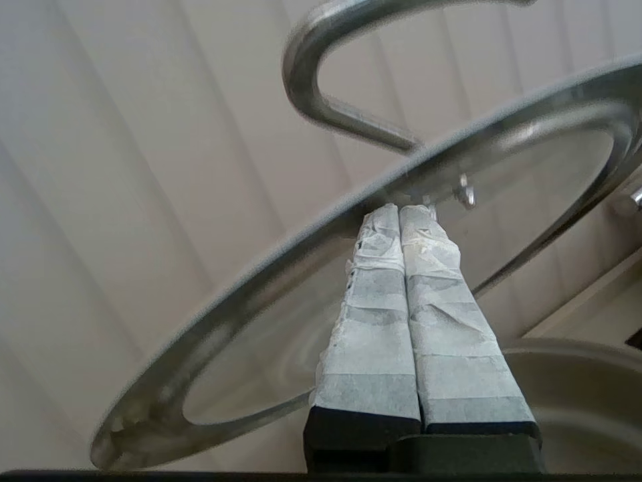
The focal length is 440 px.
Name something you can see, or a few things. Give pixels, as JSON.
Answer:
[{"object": "lid", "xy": [535, 175]}]

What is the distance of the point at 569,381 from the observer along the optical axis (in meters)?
0.333

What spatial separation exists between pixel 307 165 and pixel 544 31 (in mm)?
268

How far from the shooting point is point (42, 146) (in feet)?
0.925

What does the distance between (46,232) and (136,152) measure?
0.076 m

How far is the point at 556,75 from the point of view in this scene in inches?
16.39

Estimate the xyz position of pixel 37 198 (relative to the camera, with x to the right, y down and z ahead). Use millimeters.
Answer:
(-177, -26, 289)

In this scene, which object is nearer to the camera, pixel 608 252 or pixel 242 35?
pixel 242 35

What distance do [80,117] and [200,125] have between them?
71 mm

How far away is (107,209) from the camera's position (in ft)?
1.001

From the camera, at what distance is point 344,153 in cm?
35.9

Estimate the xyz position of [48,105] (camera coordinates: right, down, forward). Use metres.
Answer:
(-0.163, -0.081, 0.277)

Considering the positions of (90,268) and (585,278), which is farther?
(585,278)

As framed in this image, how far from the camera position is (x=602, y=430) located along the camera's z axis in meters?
0.319

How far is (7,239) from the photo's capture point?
0.290 m

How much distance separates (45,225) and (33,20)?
0.396 feet

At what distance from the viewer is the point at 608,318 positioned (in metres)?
0.477
